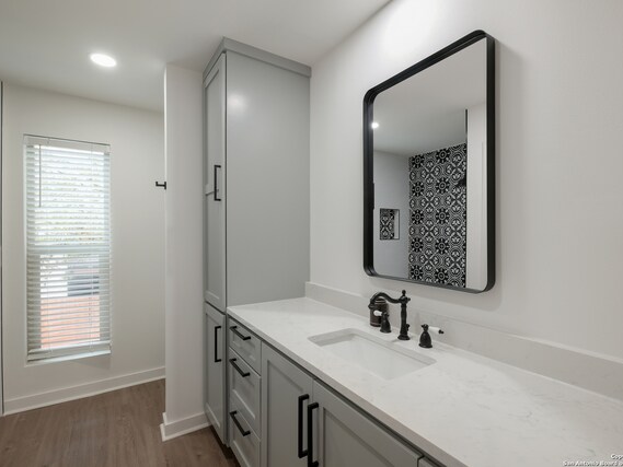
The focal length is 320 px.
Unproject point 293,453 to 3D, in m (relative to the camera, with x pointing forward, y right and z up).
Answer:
(1.22, -0.07, -0.84)

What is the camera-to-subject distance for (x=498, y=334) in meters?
1.12

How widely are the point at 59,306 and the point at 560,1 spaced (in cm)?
349

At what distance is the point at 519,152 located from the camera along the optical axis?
1.09 meters

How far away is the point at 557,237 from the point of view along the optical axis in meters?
1.00

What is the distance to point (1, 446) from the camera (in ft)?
6.48

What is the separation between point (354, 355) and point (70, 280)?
8.08 feet

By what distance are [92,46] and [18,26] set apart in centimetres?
33

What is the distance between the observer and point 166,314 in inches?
84.1

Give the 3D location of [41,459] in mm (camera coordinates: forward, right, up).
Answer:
(1875, -1618, -1356)

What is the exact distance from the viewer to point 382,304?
1.51m

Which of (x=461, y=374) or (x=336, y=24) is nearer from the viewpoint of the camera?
(x=461, y=374)

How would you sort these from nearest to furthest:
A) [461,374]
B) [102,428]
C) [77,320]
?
[461,374] < [102,428] < [77,320]

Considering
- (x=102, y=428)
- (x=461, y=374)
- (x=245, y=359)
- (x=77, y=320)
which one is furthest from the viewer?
(x=77, y=320)

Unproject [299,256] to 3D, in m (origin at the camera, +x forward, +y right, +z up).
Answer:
(2.11, -0.08, -0.15)

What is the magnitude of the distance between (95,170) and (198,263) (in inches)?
53.1

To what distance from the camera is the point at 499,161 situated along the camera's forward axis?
1.15 metres

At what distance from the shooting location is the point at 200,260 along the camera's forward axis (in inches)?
88.6

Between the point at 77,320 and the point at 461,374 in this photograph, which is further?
the point at 77,320

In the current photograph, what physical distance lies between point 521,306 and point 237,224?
1.44 meters

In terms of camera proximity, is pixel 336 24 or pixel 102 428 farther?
pixel 102 428

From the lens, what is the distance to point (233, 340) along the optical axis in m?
1.78

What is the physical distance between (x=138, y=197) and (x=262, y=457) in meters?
2.34
